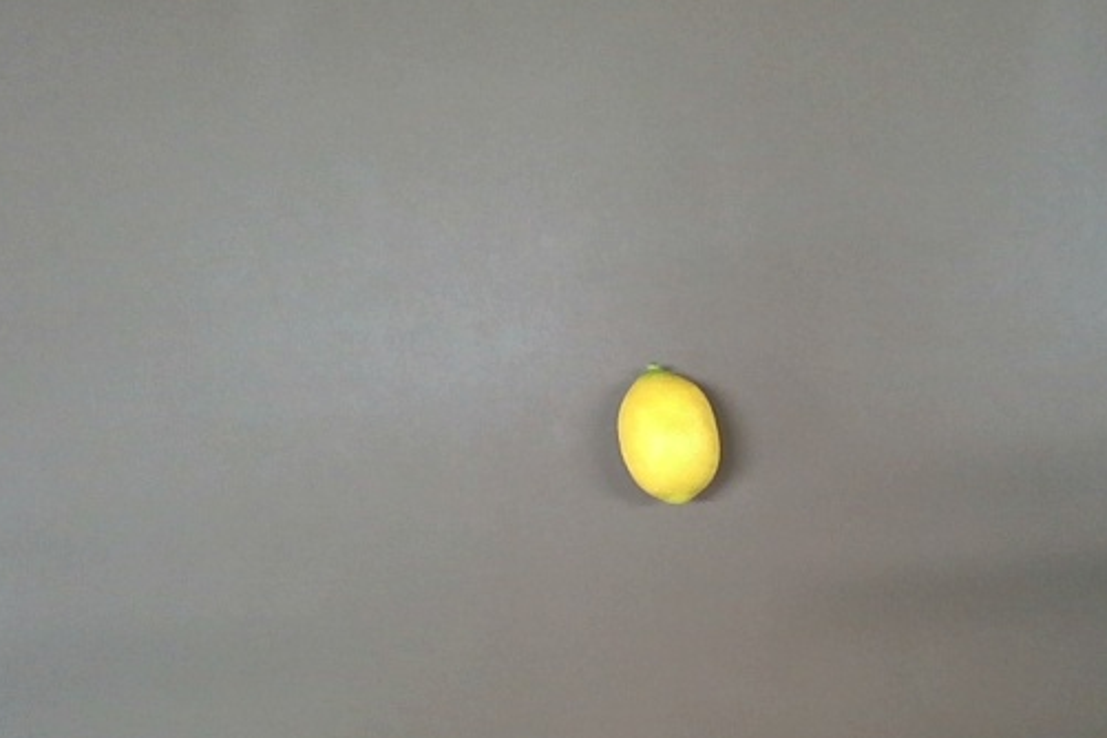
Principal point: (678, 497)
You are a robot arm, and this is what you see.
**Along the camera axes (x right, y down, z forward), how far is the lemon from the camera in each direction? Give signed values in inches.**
(-0.3, -1.5, 21.5)

